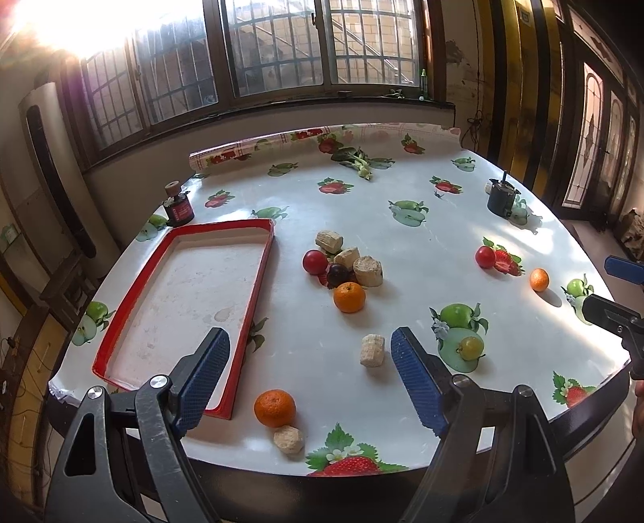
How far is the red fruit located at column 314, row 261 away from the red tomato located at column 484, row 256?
24.3 cm
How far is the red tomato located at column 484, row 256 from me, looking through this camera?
Approximately 28.7 cm.
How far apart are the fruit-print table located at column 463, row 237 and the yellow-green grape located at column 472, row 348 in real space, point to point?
I'd say 22.1 cm.
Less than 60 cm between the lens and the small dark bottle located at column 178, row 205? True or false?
True
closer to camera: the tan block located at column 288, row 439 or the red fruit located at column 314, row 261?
I'd say the tan block.
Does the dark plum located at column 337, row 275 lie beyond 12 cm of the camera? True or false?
True
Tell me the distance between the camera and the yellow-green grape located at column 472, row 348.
Close to 20.1 cm.
